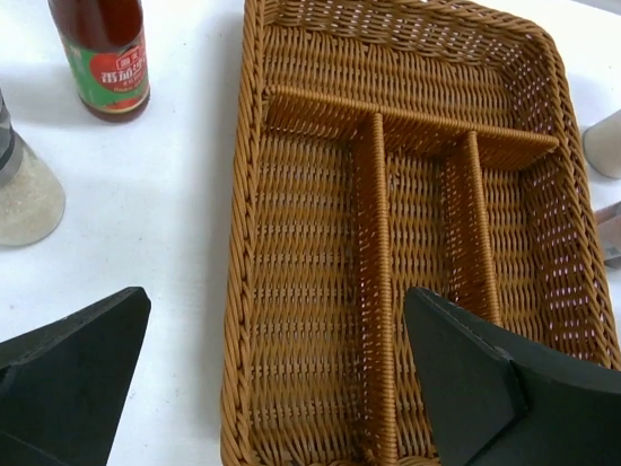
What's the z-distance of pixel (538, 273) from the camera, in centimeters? It's 39.9 centimeters away.
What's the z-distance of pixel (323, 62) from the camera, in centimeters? It's 40.6 centimeters away.
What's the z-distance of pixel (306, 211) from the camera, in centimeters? It's 35.6 centimeters away.
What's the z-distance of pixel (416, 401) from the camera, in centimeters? It's 33.5 centimeters away.
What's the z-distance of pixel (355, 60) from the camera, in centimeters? It's 41.5 centimeters away.
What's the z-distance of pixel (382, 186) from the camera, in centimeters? It's 32.1 centimeters away.
